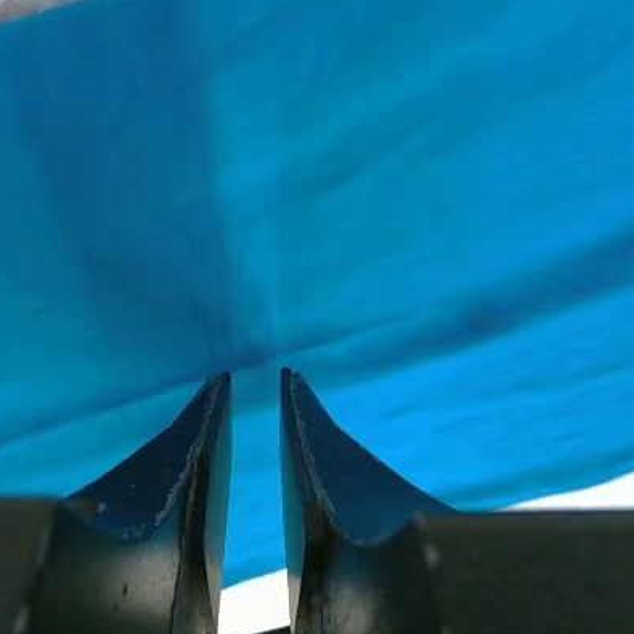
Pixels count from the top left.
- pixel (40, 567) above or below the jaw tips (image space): below
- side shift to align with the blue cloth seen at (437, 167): 4 centimetres right
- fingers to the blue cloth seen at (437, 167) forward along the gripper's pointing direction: 2 centimetres
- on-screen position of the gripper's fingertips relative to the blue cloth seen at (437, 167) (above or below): below
